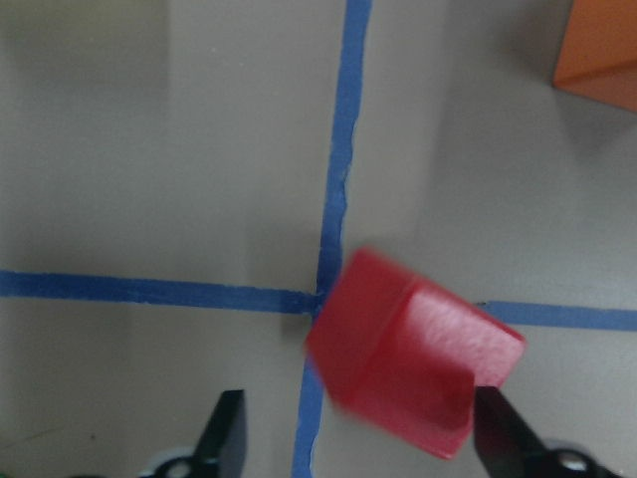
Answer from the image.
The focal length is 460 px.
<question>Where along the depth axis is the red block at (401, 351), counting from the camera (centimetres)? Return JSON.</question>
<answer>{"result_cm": 14.5}</answer>
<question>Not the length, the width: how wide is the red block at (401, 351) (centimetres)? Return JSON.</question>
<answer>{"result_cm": 6.0}</answer>
